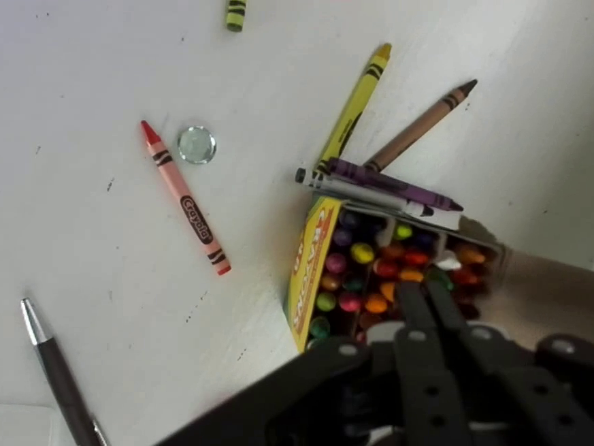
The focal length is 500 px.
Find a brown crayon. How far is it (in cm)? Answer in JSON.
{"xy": [403, 140], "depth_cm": 28.6}
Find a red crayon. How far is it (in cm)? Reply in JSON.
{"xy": [158, 152], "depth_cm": 26.1}
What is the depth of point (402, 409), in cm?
9.3
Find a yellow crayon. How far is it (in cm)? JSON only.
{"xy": [343, 128], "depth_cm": 27.6}
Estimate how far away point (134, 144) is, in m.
0.26
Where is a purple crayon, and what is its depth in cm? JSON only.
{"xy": [352, 172], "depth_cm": 27.2}
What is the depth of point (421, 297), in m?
0.15
